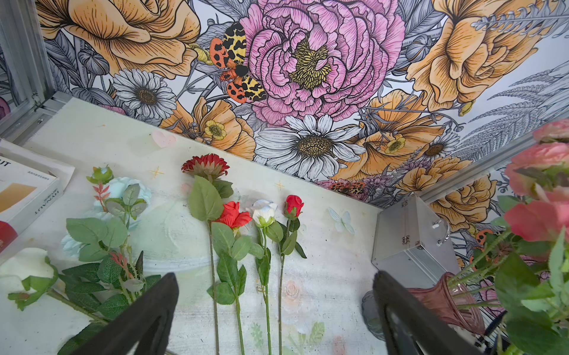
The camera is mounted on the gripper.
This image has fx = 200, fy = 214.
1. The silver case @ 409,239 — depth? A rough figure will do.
58 centimeters, roughly.
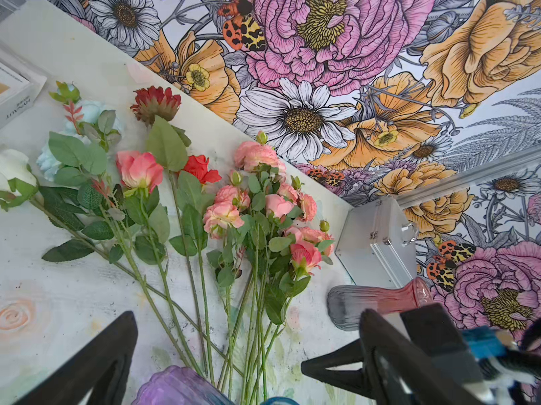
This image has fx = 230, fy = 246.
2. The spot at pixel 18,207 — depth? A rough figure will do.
25 centimeters, roughly.
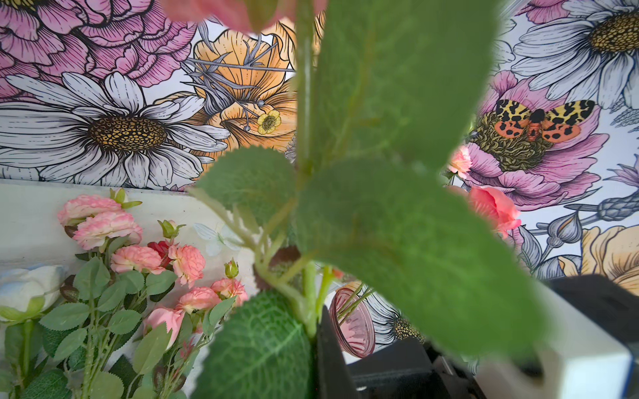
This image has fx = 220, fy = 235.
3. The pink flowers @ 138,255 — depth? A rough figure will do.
34 centimeters, roughly.
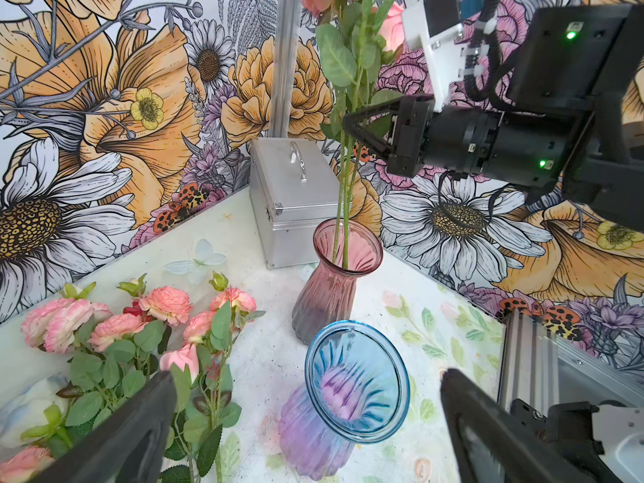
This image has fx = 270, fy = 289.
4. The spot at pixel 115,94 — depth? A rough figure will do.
40 centimeters, roughly.
